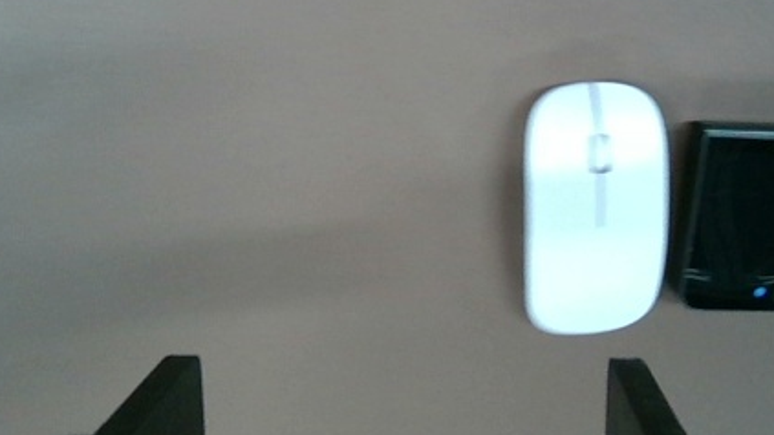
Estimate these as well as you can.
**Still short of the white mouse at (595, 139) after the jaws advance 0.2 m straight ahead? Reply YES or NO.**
NO

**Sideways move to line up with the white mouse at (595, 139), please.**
right by 0.068 m

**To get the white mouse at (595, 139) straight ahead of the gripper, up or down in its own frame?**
up

